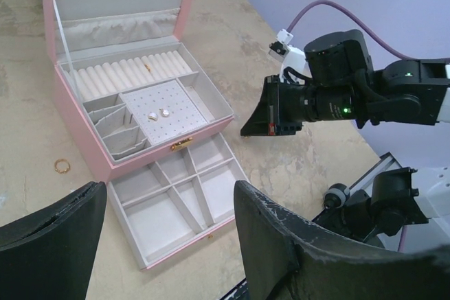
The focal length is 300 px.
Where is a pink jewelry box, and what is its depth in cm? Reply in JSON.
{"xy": [144, 108], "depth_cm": 43.0}
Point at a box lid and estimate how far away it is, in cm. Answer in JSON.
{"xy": [116, 7], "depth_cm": 42.2}
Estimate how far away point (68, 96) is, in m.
0.393
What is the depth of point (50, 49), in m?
0.393
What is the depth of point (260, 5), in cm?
89.3
